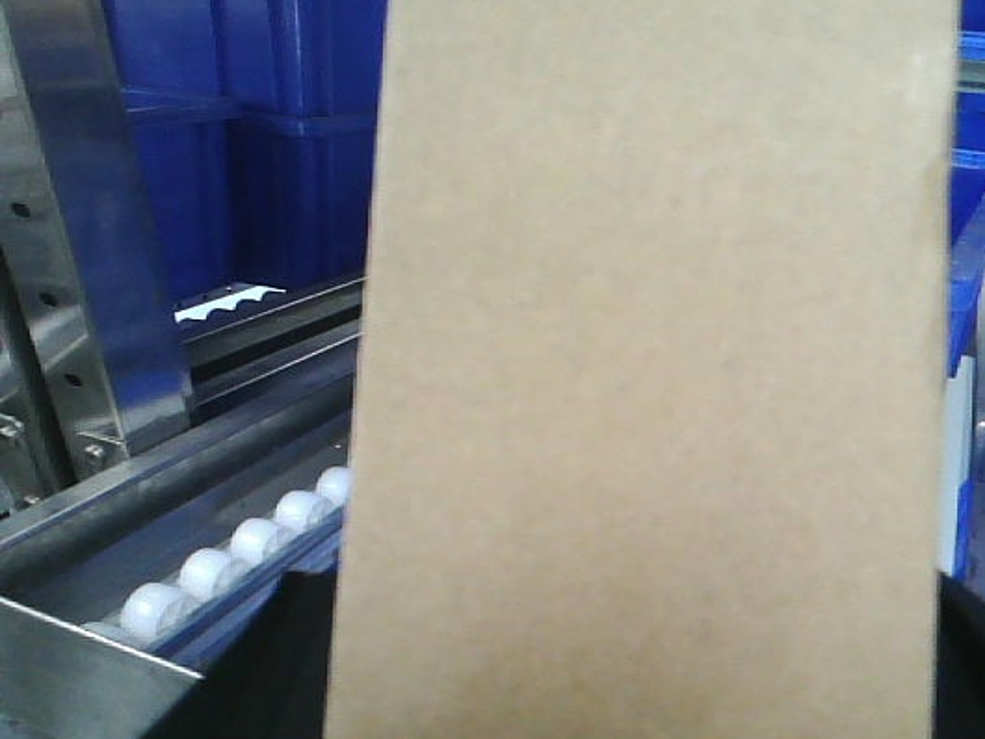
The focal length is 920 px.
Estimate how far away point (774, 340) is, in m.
0.081
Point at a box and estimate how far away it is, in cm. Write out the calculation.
Position in the image: (651, 411)
Edge pixels: (355, 397), (940, 419)
Size in the image = sqrt((940 - 355)^2 + (419 - 397)^2) = 585 px
Physical size: about 5.1 cm
Depth = focal length * physical size / size in the image = 920 * 5.1 / 585 = 8.0 cm
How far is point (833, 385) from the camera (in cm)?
8.1
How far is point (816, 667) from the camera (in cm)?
8.1
